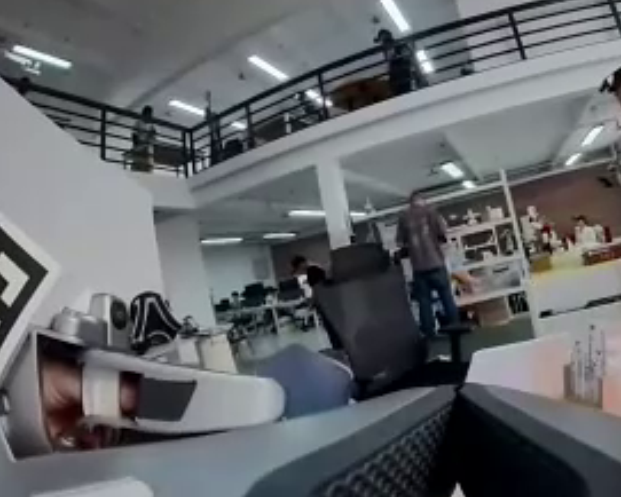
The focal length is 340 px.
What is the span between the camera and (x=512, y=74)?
2914 millimetres

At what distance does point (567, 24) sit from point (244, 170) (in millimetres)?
4635

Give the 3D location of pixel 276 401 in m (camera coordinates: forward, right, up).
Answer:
(0.209, -0.024, -0.090)

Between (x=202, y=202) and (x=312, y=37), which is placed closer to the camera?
(x=202, y=202)

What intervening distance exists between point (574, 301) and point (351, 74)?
14.361 ft

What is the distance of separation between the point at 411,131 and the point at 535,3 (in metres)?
2.24

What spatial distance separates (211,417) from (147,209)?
348.5 centimetres

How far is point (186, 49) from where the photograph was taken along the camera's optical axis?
5.87 meters

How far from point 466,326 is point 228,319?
7049 mm

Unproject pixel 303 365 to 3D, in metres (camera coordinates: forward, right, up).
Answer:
(1.267, -0.038, -0.412)

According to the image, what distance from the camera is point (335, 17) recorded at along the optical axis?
5.83m

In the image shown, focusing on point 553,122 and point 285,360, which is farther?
point 553,122

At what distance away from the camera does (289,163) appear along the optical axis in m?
4.59

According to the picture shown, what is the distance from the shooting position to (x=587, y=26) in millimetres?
2624

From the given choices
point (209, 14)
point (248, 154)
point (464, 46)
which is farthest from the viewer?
point (209, 14)

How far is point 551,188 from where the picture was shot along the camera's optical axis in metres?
6.16

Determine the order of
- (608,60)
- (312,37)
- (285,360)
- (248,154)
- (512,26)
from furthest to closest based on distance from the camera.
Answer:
(312,37) > (248,154) > (512,26) > (608,60) > (285,360)

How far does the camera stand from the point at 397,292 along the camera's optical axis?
1.78 metres

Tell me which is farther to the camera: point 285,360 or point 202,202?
point 202,202

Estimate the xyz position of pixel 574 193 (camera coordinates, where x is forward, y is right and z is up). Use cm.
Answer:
(583.3, 550.3, 115.6)

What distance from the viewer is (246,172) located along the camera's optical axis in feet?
16.47

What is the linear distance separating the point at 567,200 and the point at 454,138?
3.88m

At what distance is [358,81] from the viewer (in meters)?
4.44
